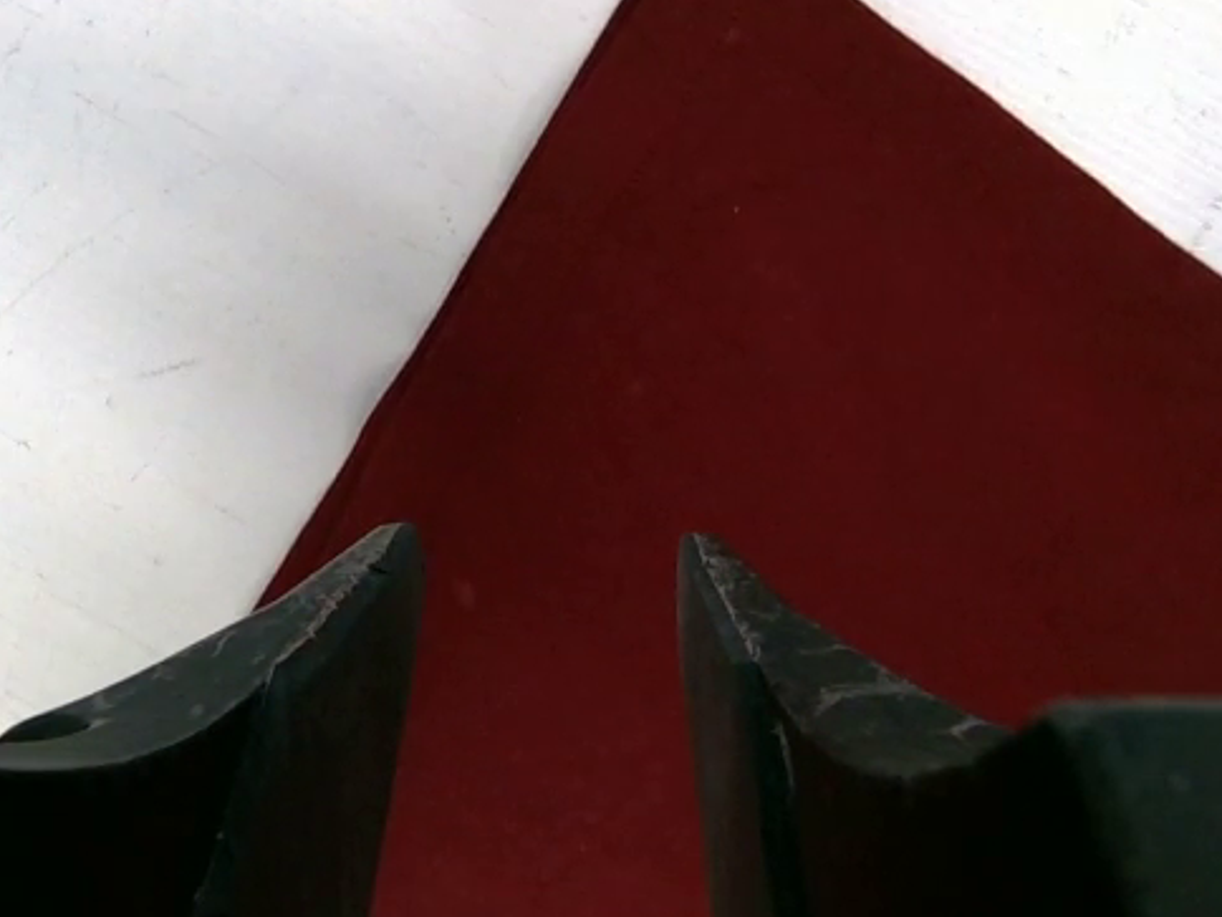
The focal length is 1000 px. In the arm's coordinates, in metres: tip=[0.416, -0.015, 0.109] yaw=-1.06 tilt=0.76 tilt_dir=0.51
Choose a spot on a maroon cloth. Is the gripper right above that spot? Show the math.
Maroon cloth: pixel (786, 304)
Where the gripper would land: (560, 464)
Gap right in the picture ≈ 0.053 m
Gap up in the picture ≈ 0.038 m
Picture right, in the arm's axes = (cos(yaw), sin(yaw)) = (cos(-1.06), sin(-1.06)) = (0.489, -0.872)
Picture up, in the arm's axes = (-sin(yaw), cos(yaw)) = (0.872, 0.489)
Move = gap right · picture right + gap up · picture up = 0.053 · (0.489, -0.872) + 0.038 · (0.872, 0.489) = (0.059, -0.028) m
New position = tip + move = (0.416, -0.015) + (0.059, -0.028) = (0.475, -0.043) m
Length of the move = √(0.059² + (-0.028)²) = 0.065 m
Lined up (within 0.02 m)? 0.065 ≥ 0.02, so no
